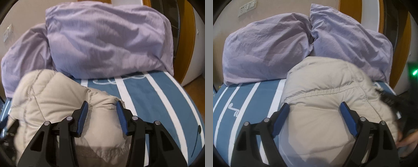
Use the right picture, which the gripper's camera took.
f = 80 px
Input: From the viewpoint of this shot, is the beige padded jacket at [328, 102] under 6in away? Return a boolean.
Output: true
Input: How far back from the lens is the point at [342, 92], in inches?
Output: 5.1in
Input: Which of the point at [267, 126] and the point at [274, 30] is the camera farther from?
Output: the point at [274, 30]
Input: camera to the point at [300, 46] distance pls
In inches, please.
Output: 12.4in
